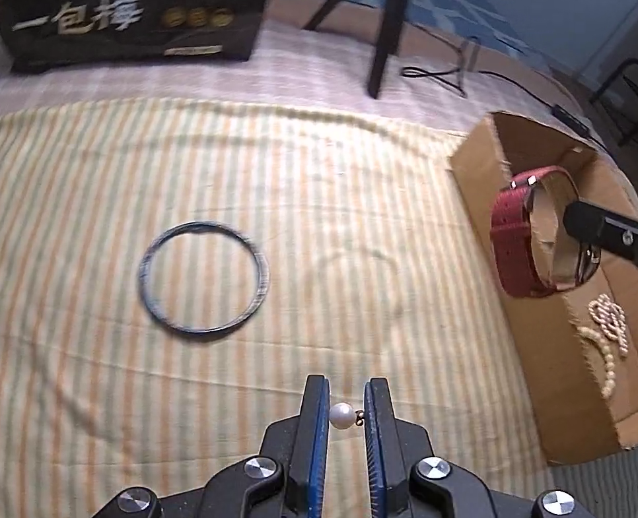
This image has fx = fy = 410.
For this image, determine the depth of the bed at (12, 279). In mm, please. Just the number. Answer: 179
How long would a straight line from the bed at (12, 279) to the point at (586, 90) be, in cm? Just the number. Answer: 245.5
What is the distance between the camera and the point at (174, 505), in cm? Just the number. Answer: 6.9
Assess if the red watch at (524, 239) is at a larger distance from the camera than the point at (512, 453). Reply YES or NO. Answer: NO
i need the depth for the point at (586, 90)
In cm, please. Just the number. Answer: 174.8
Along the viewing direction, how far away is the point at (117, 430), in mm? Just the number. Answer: 163
